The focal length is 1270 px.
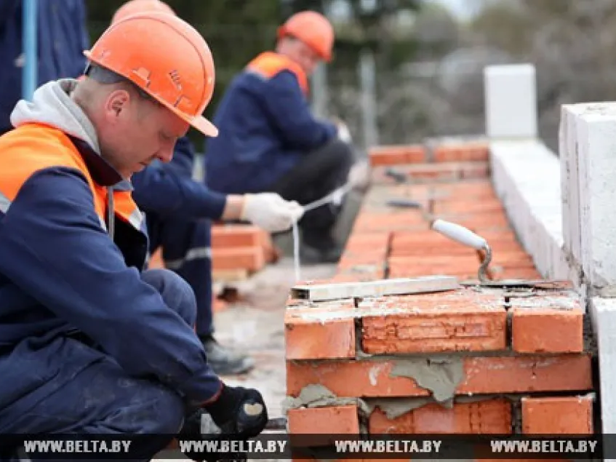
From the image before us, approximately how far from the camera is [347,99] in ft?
50.9

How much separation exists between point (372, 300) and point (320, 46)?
13.6 ft

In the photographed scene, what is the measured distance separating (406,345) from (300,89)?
427 centimetres

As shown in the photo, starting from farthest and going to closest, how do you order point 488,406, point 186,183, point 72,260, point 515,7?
point 515,7 > point 186,183 > point 488,406 > point 72,260

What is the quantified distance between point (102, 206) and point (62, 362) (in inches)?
15.2

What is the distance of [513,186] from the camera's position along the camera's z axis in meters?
5.48

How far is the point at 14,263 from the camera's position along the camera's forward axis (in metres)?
2.73

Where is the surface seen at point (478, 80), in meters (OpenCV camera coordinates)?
(2.50, -2.20, 18.56)

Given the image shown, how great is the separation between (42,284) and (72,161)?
284mm

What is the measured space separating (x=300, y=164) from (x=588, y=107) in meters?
3.90

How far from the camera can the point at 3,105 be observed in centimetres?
559

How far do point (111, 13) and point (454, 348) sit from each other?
39.4ft

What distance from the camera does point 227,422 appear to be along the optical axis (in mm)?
2979

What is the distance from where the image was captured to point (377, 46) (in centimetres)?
1691

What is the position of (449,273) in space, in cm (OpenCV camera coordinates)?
(46, 14, 414)

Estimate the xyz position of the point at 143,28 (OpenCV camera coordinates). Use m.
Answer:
(-0.38, -0.47, 2.97)

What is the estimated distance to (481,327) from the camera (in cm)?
318

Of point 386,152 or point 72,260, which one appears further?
point 386,152

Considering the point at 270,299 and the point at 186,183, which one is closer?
the point at 186,183

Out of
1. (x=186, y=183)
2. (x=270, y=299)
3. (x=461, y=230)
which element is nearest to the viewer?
(x=461, y=230)

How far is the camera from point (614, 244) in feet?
10.5

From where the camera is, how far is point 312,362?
3.24 metres

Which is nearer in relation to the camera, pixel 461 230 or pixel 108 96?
pixel 108 96
